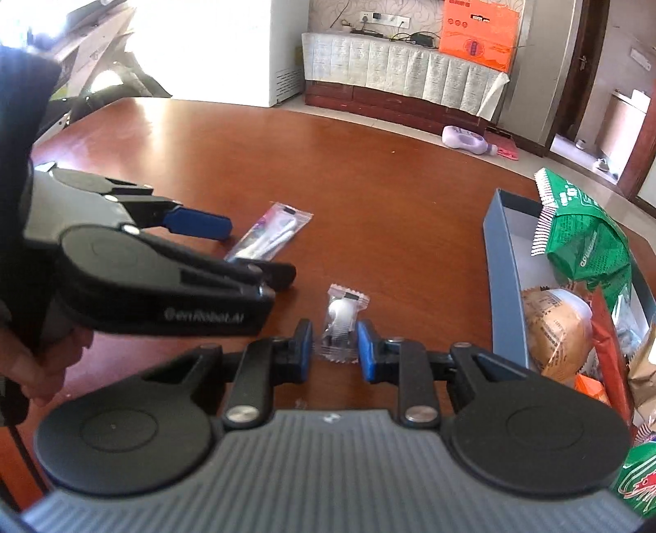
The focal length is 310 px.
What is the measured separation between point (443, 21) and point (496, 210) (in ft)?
5.462

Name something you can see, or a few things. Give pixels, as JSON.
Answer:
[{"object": "small clear-wrapped candy", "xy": [340, 324]}]

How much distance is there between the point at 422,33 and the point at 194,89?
1.706 m

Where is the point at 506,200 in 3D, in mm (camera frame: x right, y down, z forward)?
(158, -48, 241)

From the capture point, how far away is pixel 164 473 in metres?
0.037

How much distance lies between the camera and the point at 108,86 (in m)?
0.961

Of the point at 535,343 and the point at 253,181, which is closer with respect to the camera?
the point at 535,343

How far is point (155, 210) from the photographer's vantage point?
170mm

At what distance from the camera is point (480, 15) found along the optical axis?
108.2cm

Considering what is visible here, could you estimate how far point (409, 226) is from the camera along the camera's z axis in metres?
0.260

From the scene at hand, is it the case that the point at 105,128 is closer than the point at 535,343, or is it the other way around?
the point at 535,343

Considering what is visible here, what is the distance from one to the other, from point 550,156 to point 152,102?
8.147ft

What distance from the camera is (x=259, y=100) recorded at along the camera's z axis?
1.759 m

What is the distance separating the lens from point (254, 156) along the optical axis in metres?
0.338

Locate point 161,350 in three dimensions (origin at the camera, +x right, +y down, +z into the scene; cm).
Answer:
(-10.7, 6.0, 15.9)

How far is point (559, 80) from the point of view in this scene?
1.365 meters

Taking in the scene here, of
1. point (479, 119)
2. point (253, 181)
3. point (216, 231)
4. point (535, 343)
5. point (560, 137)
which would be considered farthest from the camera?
point (560, 137)

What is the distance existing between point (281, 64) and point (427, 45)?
992 millimetres
